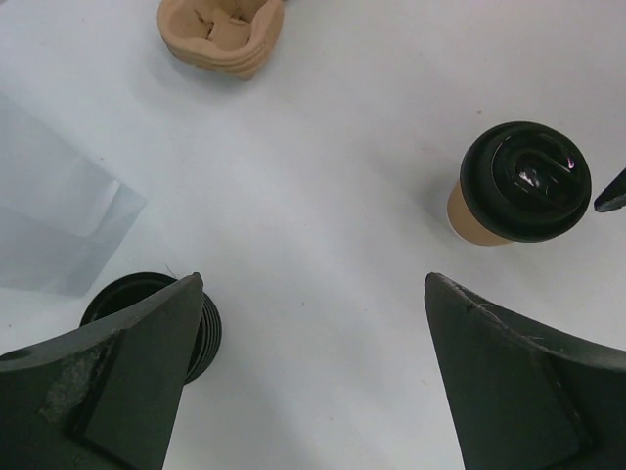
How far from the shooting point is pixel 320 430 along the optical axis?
0.320m

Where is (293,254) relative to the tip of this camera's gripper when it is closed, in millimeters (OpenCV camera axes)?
(-19, -3, 205)

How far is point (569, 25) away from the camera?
1.314ft

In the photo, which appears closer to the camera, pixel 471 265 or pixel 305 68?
pixel 471 265

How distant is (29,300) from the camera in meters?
0.352

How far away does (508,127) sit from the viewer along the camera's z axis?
271mm

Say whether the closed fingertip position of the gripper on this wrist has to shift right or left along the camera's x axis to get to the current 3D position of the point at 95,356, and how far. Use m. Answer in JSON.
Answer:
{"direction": "left", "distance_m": 0.044}

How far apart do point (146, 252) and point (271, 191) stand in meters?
0.131

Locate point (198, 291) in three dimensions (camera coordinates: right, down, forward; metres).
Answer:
(-0.046, 0.020, 0.147)

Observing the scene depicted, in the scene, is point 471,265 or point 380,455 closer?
point 380,455

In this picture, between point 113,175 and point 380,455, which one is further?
point 113,175

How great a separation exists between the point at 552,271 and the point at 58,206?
407 mm

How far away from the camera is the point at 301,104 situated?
390 mm

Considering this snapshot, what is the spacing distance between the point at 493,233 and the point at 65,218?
0.311 metres

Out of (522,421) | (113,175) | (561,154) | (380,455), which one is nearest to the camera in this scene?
(522,421)

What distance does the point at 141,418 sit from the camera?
97 millimetres

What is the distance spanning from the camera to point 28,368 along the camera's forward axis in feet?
0.205

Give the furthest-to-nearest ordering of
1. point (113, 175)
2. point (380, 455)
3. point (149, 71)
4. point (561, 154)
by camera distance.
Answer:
point (149, 71), point (113, 175), point (380, 455), point (561, 154)

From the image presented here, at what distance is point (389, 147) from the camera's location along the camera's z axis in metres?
0.376

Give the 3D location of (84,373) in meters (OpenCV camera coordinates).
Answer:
(-0.045, 0.026, 0.074)

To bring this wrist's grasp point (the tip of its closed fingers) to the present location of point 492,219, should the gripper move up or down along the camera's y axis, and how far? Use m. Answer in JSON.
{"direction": "up", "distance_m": 0.031}

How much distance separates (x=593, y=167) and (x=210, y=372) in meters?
0.406

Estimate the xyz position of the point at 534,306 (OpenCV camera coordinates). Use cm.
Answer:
(19.4, 6.1, 33.7)

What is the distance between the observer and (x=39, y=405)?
62mm

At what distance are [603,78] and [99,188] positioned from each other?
48.9 centimetres

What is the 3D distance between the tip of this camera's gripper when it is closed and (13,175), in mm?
205

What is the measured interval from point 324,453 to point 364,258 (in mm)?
169
